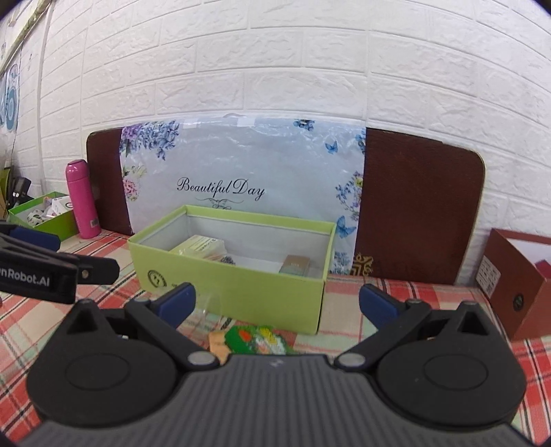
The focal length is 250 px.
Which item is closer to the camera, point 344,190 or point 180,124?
point 344,190

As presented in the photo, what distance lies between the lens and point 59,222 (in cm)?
47.0

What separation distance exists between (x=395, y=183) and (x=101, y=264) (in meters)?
0.379

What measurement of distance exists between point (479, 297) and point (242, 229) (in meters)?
0.439

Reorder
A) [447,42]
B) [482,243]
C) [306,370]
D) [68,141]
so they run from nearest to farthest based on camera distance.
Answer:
[306,370] → [447,42] → [482,243] → [68,141]

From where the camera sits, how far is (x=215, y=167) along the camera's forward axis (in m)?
0.424

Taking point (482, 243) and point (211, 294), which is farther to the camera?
point (482, 243)

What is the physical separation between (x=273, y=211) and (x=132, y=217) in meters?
0.339

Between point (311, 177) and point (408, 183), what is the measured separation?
15.2 cm

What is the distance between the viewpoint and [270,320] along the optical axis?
11.80 inches

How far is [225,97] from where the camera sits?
1.315 ft

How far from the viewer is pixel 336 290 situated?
0.380 m

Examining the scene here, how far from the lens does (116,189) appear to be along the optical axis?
1.673 feet

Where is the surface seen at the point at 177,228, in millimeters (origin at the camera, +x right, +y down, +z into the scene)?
(-179, 12, 442)

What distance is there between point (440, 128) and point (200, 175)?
41.5 cm

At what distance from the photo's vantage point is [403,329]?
68 mm

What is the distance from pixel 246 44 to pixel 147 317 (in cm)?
43.9

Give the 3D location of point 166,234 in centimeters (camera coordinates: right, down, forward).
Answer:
(-18.9, 2.1, 41.4)

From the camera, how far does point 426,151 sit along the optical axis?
0.328m

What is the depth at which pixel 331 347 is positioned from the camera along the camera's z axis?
279 mm

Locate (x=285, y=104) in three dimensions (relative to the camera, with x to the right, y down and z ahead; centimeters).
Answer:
(1.5, -19.0, 38.1)

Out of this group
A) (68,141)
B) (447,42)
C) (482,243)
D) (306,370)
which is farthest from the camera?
(68,141)

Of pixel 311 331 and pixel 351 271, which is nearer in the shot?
pixel 311 331
